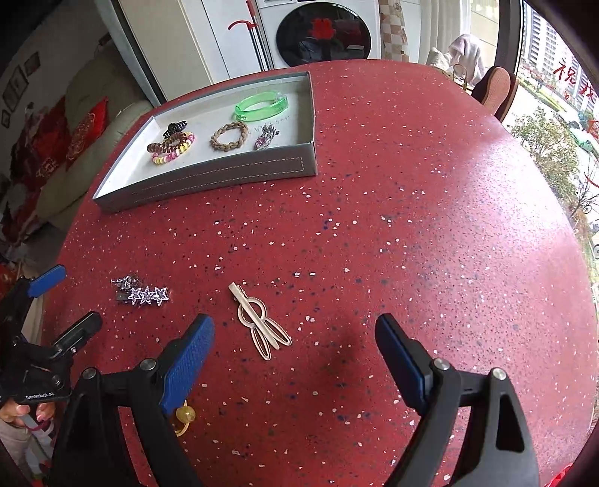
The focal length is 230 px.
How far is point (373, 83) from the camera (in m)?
0.286
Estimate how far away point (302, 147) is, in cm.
16.7
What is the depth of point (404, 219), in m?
0.162
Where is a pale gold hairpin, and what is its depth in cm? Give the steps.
Location: (260, 326)
Edges: (229, 284), (278, 349)
Apparent size = sqrt((278 - 229)^2 + (349 - 284)^2) = 81 px
Real size ≈ 5.3 cm
Distance from the camera = focal length * real size / apparent size = 230 * 5.3 / 81 = 15.0 cm
